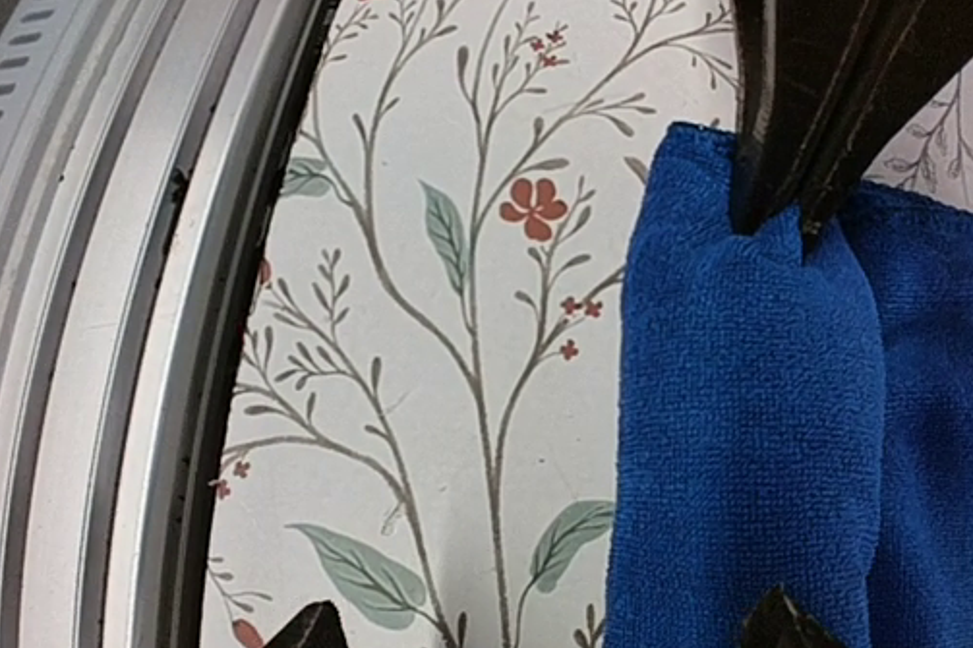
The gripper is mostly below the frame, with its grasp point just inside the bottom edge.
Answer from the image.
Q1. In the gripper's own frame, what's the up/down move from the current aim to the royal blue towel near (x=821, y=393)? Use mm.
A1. up 30

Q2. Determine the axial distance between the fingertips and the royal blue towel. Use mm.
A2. 22

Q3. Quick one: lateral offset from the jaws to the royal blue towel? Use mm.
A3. right 45

